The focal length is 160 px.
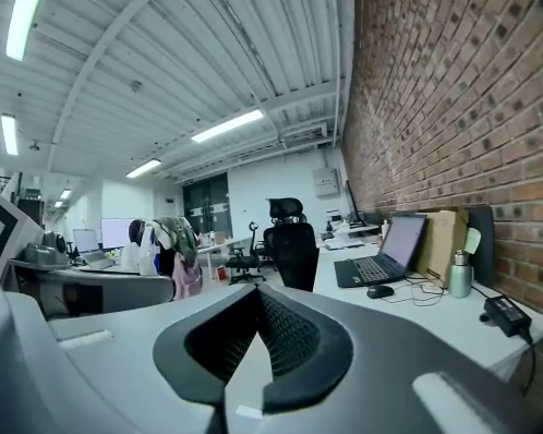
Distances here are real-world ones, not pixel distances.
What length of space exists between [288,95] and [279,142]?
3.815 feet

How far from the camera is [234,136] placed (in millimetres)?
2805

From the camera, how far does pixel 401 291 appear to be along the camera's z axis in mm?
454

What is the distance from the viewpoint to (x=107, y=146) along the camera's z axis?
199.5 cm

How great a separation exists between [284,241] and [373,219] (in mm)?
989

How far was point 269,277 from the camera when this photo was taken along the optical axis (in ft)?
9.46

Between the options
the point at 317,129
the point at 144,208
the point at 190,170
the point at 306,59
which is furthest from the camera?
the point at 190,170

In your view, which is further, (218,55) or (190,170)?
(190,170)

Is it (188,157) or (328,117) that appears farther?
(188,157)

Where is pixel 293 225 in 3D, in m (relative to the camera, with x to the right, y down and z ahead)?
(0.161, 0.060, 1.202)

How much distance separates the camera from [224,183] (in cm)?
382.3

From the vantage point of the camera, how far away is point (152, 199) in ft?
11.04

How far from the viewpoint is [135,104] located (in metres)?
1.44

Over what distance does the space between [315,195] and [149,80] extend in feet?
10.59

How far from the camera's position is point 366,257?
0.87 m

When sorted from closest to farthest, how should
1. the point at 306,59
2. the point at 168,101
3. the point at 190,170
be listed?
the point at 306,59
the point at 168,101
the point at 190,170

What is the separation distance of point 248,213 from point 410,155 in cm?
321.0

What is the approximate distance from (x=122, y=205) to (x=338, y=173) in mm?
4460

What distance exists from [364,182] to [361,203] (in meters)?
0.42

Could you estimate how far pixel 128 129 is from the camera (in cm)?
182.0

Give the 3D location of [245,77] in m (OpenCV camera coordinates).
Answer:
(-0.280, -1.624, 1.540)

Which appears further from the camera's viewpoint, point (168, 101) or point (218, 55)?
point (168, 101)

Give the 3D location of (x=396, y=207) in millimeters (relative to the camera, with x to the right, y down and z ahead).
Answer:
(1003, -53, 1178)
